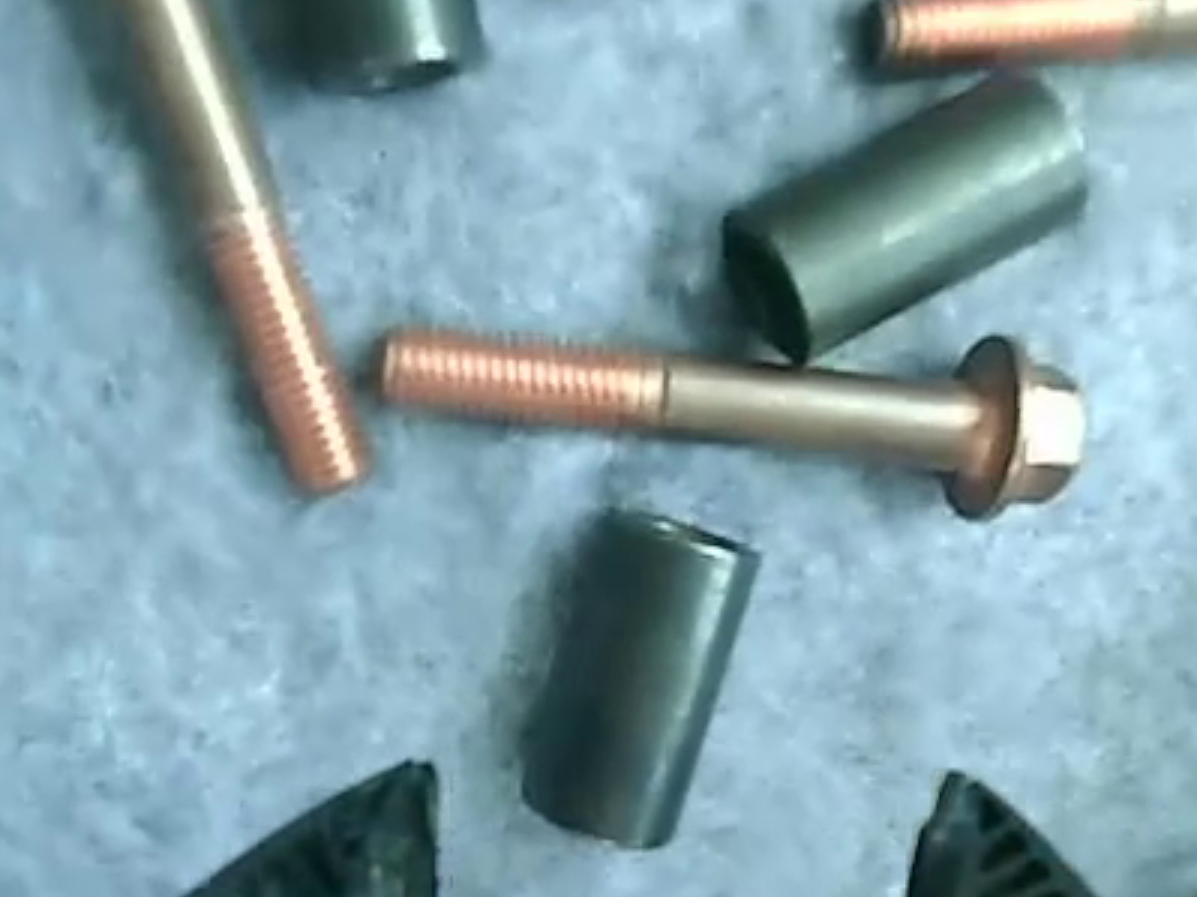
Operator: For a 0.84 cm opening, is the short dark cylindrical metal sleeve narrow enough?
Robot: No
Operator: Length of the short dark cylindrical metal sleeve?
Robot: It's about 3.5 cm long.
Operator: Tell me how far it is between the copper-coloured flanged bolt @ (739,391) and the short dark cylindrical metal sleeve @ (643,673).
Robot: Roughly 3.1 cm in a straight line.
